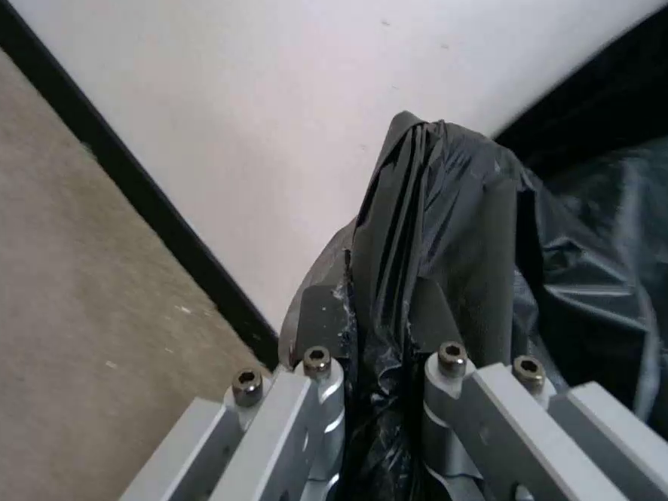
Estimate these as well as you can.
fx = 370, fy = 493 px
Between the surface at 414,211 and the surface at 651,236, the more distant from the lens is the surface at 651,236.
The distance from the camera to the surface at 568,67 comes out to 415 mm.
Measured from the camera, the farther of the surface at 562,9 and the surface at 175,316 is the surface at 175,316.
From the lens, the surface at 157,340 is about 528 mm away.
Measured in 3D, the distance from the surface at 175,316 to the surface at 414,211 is 521 mm.
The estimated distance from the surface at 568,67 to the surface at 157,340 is 592 mm.
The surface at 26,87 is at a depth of 546 mm.
